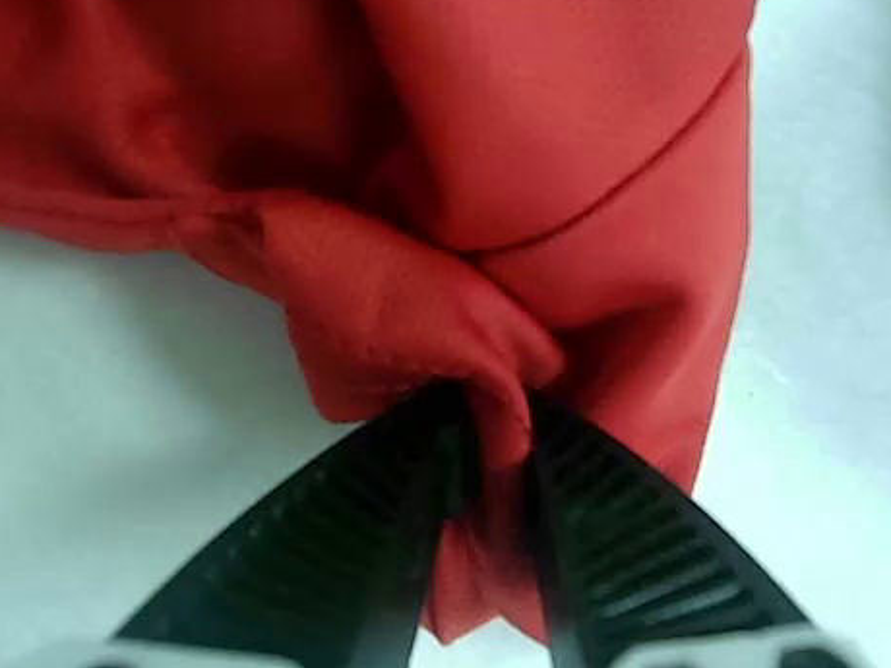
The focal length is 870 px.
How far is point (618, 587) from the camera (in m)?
0.089
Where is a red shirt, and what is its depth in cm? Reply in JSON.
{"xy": [483, 49], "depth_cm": 11.1}
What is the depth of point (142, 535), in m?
0.121
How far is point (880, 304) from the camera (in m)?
0.153
